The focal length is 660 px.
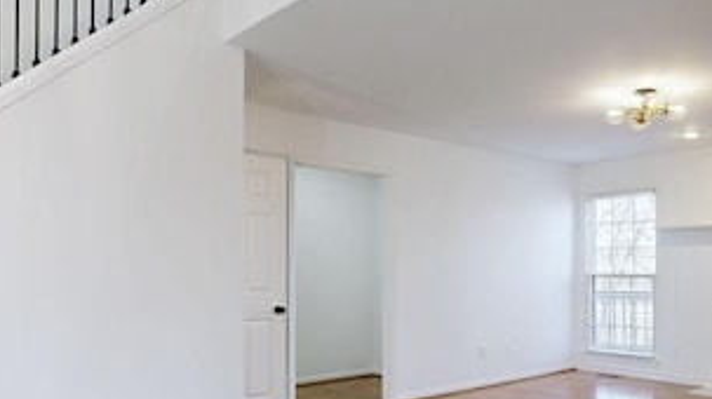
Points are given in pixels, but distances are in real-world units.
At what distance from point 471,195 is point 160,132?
343 centimetres

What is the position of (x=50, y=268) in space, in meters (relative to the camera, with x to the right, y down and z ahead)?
(-1.36, 0.34, 3.36)

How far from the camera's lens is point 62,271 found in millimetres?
3384

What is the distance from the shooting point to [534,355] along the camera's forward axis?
21.9 ft

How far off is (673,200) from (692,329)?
51.5 inches

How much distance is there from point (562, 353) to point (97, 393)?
16.6ft

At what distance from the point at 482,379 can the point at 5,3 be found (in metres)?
4.65

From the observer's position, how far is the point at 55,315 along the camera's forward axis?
3344 millimetres

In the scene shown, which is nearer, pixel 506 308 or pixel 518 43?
pixel 518 43

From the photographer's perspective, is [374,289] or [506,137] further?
[374,289]

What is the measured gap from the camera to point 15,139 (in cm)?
336

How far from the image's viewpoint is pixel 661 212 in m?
6.28

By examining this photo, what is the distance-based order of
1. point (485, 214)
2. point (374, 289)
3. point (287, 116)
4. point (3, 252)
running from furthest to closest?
point (374, 289)
point (485, 214)
point (287, 116)
point (3, 252)

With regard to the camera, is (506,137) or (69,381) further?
(506,137)

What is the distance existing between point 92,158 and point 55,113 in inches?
9.6

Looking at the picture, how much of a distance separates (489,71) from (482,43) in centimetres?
51

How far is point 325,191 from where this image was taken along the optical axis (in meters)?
7.47

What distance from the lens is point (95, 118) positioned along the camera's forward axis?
11.6ft

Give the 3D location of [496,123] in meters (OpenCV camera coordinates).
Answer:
(1.19, -0.63, 5.43)

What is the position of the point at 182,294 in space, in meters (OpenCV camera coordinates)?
(-0.87, 0.51, 3.67)

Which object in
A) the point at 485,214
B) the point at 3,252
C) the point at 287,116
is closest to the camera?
the point at 3,252

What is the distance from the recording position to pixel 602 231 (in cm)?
705

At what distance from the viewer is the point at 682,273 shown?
6.10 meters
